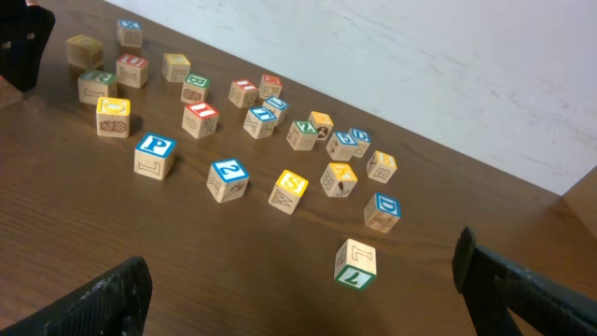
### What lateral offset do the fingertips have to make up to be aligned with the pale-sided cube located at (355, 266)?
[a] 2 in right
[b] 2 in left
a

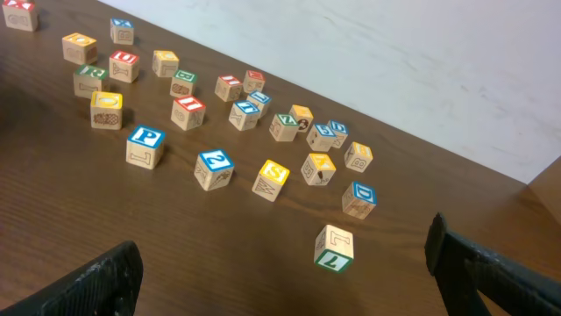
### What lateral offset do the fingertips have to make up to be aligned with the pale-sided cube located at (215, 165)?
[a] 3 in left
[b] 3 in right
a

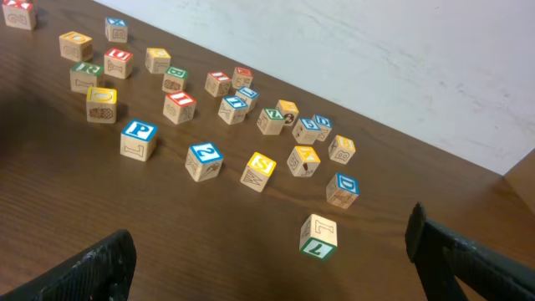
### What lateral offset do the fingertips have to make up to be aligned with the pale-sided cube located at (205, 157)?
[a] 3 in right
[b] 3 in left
b

